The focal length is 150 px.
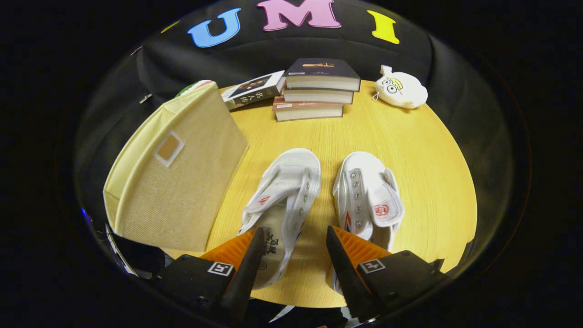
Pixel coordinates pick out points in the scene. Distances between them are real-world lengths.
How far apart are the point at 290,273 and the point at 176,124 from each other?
10.49 inches

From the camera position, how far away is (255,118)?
37.7cm

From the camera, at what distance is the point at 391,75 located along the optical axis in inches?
11.69

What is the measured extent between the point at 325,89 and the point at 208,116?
243mm

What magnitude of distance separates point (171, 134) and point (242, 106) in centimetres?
36.3

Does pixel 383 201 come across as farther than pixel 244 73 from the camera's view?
No

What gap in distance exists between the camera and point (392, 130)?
0.29 m

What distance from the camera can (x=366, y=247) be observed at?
9.2 centimetres

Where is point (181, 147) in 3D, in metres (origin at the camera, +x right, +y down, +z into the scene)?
(-0.140, -0.032, 0.144)

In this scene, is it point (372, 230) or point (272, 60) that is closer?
point (372, 230)

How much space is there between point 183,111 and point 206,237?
0.22 m

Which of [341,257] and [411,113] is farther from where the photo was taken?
[411,113]

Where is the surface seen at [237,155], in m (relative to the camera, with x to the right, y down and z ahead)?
(-0.114, -0.033, 0.280)

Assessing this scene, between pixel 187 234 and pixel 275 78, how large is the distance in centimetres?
47.5

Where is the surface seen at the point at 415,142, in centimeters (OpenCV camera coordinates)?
(27.3, -7.2, 25.6)

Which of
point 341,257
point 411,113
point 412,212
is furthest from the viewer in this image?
point 411,113

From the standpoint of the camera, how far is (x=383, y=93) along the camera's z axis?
330 millimetres

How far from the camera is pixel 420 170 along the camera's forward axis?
0.705 ft

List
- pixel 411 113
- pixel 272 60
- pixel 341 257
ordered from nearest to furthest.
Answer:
pixel 341 257 → pixel 411 113 → pixel 272 60

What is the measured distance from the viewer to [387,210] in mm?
125

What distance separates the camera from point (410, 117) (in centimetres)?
30.6

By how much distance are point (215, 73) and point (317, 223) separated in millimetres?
902

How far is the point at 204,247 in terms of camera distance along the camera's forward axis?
0.599 feet
